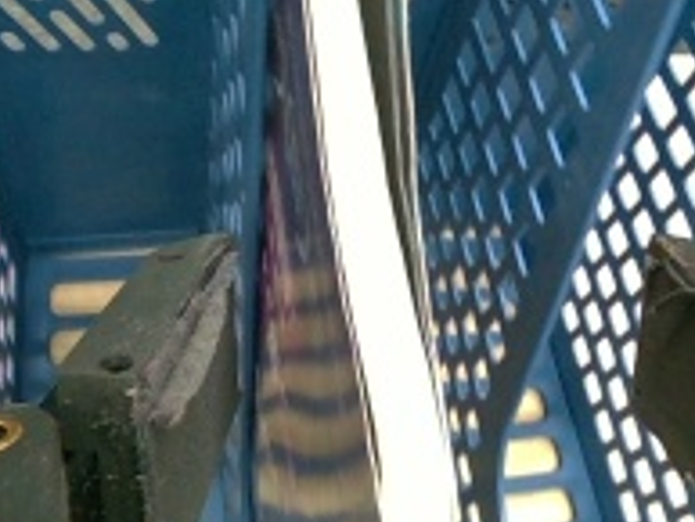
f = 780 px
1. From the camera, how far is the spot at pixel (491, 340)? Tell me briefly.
Roughly 257mm.
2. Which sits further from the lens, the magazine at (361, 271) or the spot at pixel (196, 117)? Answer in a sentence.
The spot at pixel (196, 117) is farther.
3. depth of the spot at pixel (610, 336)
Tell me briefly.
Close to 334mm.
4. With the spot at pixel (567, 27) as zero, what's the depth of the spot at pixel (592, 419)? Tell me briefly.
About 155mm further away.
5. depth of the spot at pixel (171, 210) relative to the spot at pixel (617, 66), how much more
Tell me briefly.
Approximately 187mm.
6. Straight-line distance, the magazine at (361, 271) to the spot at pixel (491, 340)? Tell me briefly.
roughly 178mm
